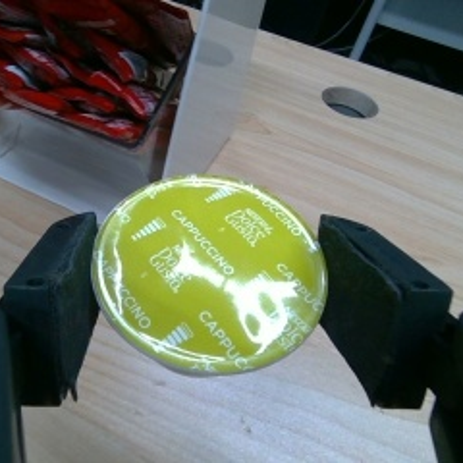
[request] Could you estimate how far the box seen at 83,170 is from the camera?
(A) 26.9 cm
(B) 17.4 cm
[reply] A
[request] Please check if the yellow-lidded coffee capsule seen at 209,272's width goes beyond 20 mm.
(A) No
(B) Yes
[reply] B
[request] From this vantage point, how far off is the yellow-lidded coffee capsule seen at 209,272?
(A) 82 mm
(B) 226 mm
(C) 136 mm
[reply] A
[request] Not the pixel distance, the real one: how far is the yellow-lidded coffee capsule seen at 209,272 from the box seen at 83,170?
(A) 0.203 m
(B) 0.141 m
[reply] A
